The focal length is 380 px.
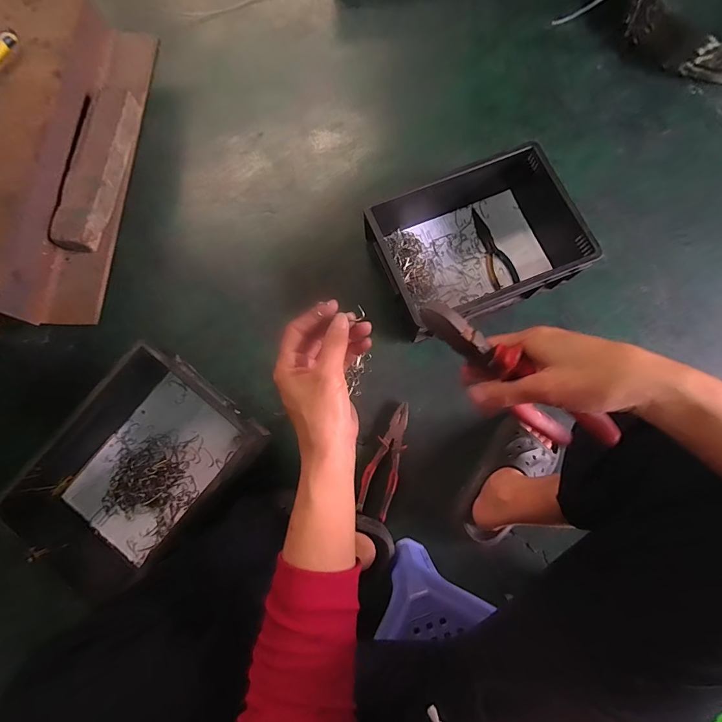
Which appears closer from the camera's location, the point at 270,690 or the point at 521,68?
the point at 270,690

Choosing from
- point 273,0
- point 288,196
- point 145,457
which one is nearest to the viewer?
point 145,457

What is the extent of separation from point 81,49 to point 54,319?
60.4cm

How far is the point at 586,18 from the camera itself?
2.741 feet

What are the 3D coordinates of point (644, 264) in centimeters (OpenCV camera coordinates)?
(54.9, -18.7, 72.8)

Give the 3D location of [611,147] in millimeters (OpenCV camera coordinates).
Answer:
(524, -446, 787)

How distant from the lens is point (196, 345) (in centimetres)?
70.3

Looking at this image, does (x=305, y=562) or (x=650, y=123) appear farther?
(x=650, y=123)

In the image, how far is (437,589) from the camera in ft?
1.629

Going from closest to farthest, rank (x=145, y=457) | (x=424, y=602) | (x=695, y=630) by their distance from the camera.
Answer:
(x=695, y=630) < (x=424, y=602) < (x=145, y=457)

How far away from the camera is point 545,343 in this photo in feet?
0.860

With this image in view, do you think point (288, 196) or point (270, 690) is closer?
point (270, 690)

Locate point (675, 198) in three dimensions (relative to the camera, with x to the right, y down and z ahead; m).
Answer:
(0.635, -0.329, 0.761)

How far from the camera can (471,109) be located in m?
0.827

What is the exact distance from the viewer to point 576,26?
0.836 m

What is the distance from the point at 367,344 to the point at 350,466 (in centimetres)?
10.4

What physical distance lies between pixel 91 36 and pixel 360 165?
26.32 inches

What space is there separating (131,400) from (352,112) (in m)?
0.745

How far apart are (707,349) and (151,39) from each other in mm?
1337

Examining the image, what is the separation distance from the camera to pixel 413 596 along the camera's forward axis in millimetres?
493

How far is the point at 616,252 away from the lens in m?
0.741

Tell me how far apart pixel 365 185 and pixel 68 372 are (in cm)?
68.9

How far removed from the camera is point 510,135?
2.631ft
